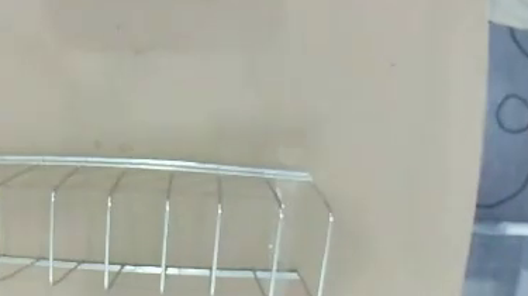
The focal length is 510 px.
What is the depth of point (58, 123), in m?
0.414
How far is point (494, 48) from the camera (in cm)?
119.4
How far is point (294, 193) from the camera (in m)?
0.414
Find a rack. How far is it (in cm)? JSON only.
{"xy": [171, 220], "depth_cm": 42.2}
